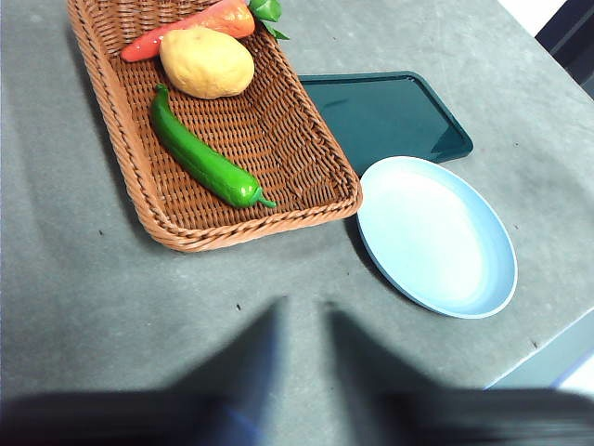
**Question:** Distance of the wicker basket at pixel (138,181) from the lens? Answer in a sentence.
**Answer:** From the lens, the wicker basket at pixel (138,181) is about 29.3 cm away.

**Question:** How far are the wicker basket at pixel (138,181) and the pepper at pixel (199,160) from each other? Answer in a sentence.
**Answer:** Taking depth into account, the wicker basket at pixel (138,181) and the pepper at pixel (199,160) are 7.5 cm apart.

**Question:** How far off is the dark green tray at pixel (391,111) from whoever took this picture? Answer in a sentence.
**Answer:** Along the camera's viewing axis, the dark green tray at pixel (391,111) is 57.2 cm out.

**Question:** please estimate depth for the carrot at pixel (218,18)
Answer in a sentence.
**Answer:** The camera sees the carrot at pixel (218,18) at a depth of 42.4 cm.

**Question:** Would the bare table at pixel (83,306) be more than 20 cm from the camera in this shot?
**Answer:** yep

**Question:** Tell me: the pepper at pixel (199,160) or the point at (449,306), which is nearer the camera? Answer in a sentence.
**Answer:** Between the pepper at pixel (199,160) and the point at (449,306), the lens is nearest to the pepper at pixel (199,160).

